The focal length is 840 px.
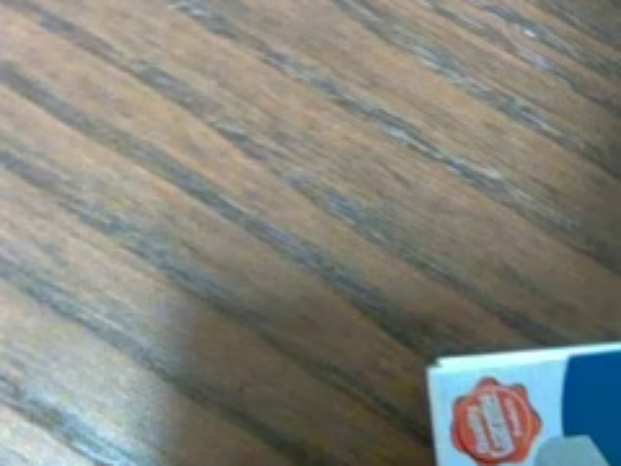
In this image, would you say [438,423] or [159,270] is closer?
[438,423]

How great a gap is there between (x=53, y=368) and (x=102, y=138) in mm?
28

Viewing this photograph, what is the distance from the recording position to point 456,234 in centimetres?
10.3

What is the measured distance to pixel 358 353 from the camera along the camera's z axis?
0.338 ft

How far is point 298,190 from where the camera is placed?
107 mm

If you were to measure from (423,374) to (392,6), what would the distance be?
46 millimetres

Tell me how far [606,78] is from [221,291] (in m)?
0.055

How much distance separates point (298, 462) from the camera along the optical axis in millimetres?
103

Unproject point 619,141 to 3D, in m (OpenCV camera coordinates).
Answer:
(0.039, -0.012, 0.101)

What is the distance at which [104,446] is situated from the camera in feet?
0.351

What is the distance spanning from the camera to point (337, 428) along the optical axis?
0.102m

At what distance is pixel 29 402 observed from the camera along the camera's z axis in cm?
10.9

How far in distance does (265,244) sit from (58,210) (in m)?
0.025

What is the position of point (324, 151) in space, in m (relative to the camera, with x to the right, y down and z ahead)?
(0.002, -0.010, 0.107)

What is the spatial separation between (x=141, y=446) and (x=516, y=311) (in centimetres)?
4.8

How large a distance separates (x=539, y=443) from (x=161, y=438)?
4.6cm

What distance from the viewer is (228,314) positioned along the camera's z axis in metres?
0.106

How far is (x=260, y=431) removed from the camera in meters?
0.104

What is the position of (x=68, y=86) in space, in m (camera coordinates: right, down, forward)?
(-0.029, -0.018, 0.113)

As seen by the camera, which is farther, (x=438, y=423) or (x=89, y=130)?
(x=89, y=130)
